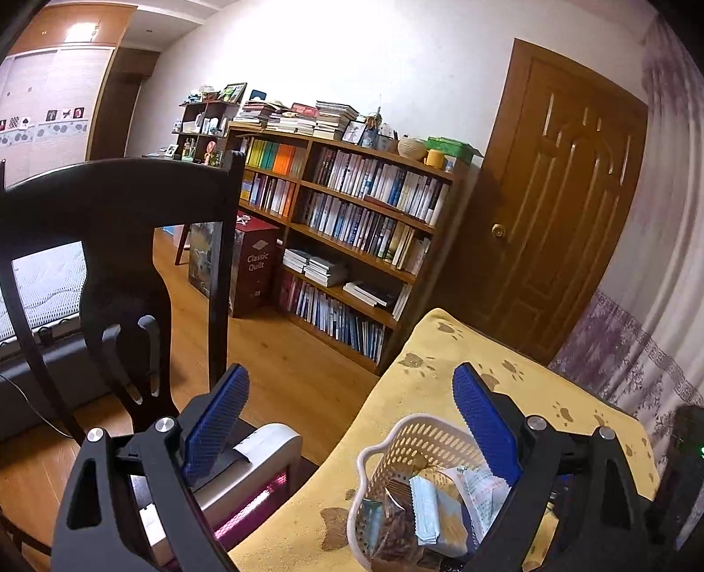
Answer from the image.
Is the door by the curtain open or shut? Shut
Would pixel (159, 171) be farther from the viewpoint than the panelled brown door at pixel (564, 198)? Nope
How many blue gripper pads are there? Two
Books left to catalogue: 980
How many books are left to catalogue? 980 books
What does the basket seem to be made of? The basket seems to be made of plastic.
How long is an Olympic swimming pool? 50 metres
Which sits further from the lens, the warm wooden plank floor at pixel (279, 356) or the dark wooden chair at pixel (116, 248)? warm wooden plank floor
